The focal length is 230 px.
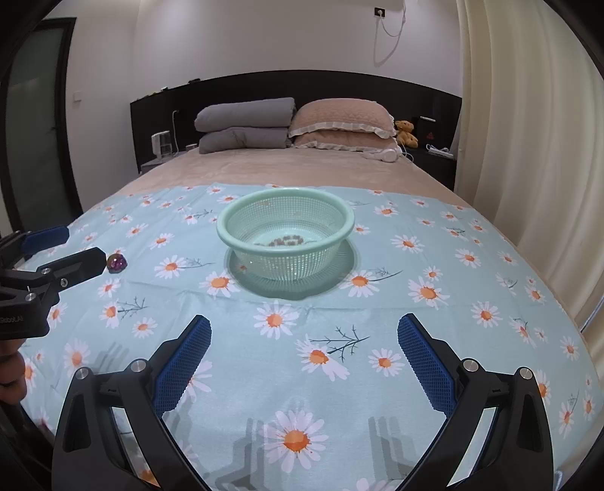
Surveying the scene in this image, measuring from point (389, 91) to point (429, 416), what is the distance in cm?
192.8

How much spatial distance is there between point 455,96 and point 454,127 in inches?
11.08

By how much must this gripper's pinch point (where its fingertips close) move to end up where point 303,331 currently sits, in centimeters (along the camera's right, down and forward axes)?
(0.2, 5.8, 13.1)

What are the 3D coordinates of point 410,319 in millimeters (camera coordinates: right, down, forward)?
(49, 30, 92)

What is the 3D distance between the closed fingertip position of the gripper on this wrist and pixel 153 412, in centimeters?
9.6

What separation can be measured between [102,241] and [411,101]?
6.661 feet

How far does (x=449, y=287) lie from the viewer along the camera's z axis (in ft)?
0.99

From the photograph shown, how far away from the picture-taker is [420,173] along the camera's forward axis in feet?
3.25

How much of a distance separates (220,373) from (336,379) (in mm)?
120

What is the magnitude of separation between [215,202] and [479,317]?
609 mm

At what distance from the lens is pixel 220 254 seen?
0.38 metres

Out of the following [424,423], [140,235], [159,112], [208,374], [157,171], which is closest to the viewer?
[424,423]

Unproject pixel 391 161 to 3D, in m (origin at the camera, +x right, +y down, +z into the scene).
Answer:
(0.475, -0.467, 1.089)

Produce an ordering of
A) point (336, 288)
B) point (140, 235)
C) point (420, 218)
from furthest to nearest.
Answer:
1. point (420, 218)
2. point (140, 235)
3. point (336, 288)

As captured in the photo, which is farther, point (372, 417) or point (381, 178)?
point (381, 178)

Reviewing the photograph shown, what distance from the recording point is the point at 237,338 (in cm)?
24.9

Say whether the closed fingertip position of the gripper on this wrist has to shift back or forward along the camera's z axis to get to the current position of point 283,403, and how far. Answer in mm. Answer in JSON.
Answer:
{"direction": "forward", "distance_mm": 55}

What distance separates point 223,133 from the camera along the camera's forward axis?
1272mm

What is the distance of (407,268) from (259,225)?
0.28 meters

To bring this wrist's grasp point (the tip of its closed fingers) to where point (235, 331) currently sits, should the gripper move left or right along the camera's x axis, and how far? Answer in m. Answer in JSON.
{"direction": "left", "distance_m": 0.078}

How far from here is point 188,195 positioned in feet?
2.05

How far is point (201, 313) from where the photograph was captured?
274 mm

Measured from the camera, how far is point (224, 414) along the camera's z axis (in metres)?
0.17

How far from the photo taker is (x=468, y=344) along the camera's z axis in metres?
0.22

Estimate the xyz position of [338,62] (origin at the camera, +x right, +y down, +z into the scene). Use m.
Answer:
(0.290, -1.446, 1.324)

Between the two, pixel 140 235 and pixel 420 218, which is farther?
pixel 420 218
